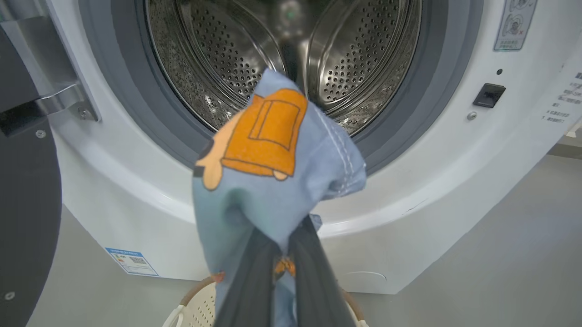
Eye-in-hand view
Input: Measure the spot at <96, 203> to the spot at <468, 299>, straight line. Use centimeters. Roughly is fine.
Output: 72 cm
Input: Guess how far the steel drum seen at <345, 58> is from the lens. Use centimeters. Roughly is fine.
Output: 44 cm
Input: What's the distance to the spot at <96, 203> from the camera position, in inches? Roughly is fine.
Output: 11 in
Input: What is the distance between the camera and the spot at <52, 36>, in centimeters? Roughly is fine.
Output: 16 cm
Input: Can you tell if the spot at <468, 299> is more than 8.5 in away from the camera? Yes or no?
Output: yes
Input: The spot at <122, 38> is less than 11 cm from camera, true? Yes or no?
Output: no
